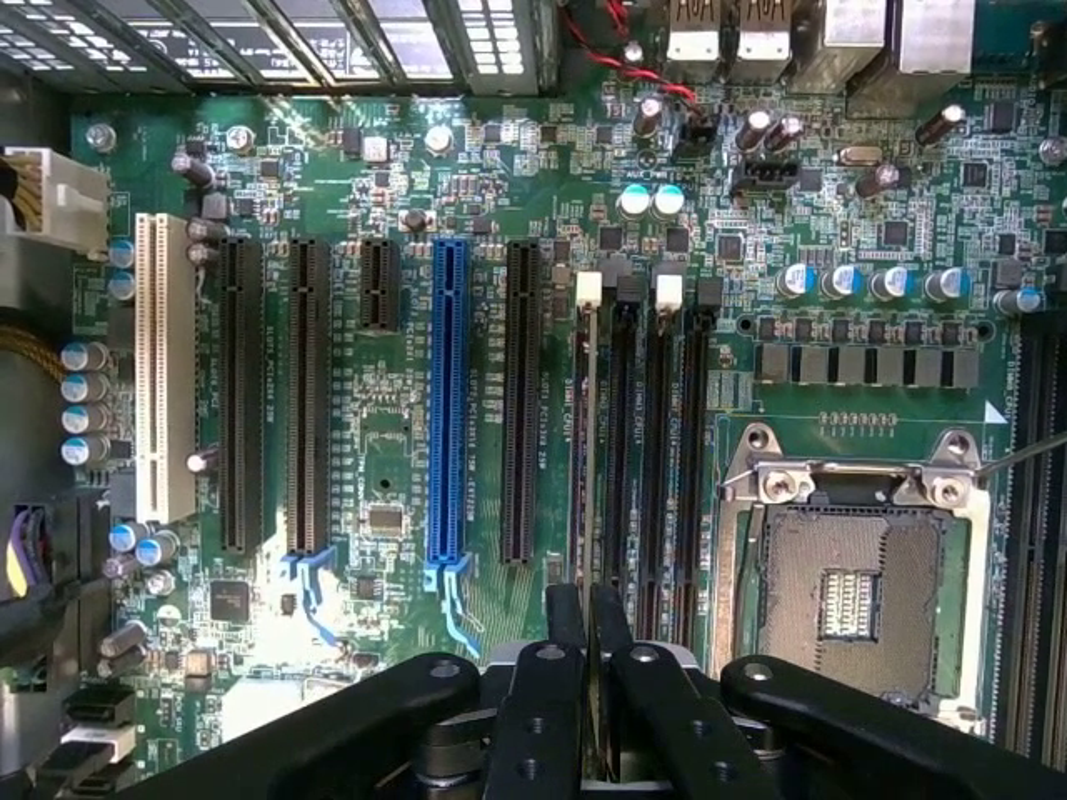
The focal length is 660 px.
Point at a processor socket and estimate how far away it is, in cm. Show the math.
Pixel: (849, 599)
Edges: (714, 574), (988, 582)
Size in pixels = √((988 − 714)² + (582 − 574)²) = 274 px
Actual size ≈ 7.8 cm
Distance = focal length × actual size / size in pixels = 660 × 7.8 / 274 = 18.8 cm
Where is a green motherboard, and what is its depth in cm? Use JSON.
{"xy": [402, 502], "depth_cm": 19.3}
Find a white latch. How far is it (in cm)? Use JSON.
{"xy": [587, 287], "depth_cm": 16.9}
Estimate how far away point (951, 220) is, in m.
0.180
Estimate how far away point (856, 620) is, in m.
0.186
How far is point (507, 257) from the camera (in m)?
0.180
